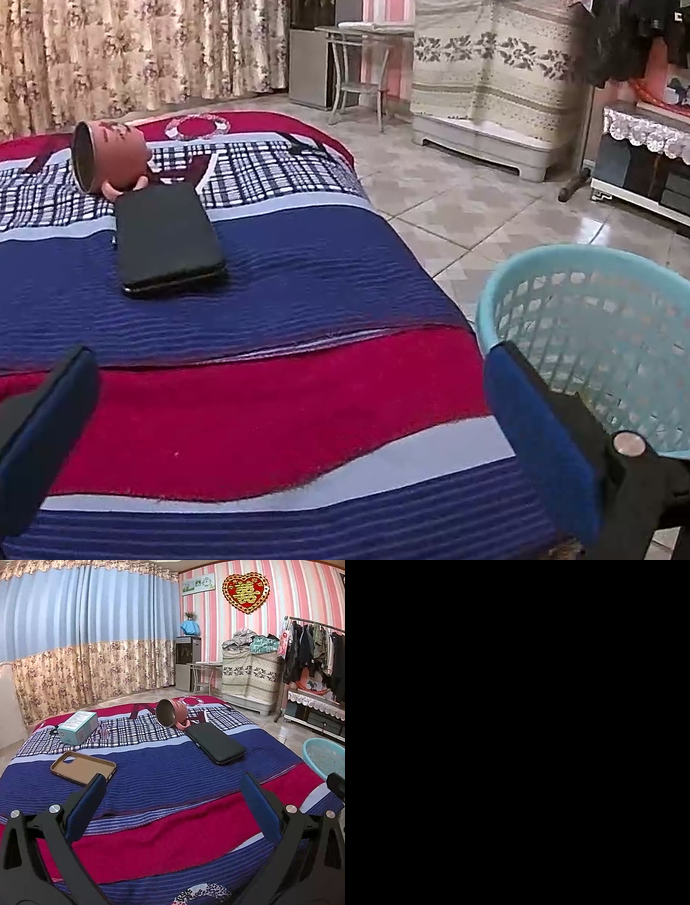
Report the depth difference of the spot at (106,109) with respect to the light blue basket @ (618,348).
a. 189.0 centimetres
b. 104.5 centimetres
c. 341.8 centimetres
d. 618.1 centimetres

a. 189.0 centimetres

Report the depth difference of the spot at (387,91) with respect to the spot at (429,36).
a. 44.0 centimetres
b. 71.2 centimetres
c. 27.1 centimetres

b. 71.2 centimetres

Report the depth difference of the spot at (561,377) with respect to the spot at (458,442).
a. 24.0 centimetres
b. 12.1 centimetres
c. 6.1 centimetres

a. 24.0 centimetres

